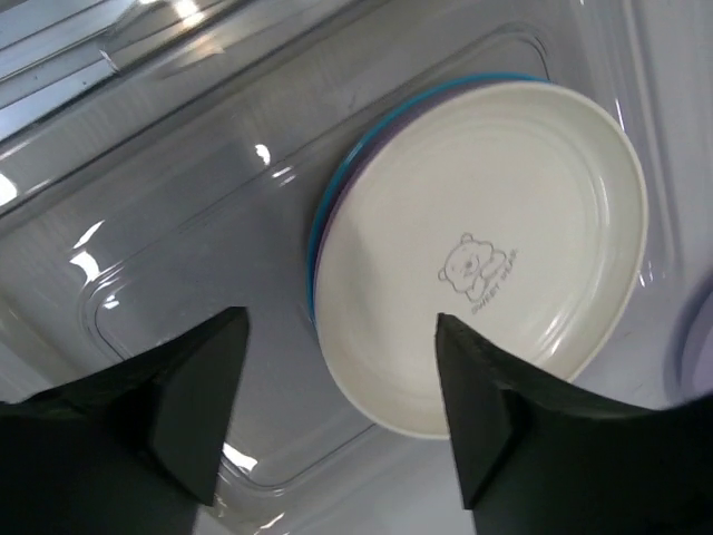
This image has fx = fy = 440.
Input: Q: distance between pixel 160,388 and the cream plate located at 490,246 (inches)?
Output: My estimate is 7.9 inches.
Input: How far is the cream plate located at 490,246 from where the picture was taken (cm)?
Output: About 24.6 centimetres from the camera.
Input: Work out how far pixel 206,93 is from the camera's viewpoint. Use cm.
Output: The depth is 20.2 centimetres.
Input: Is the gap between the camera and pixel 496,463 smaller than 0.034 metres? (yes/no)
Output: No.
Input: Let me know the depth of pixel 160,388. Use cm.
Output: 8.5 centimetres, roughly.
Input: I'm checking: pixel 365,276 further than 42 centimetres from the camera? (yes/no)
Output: No.
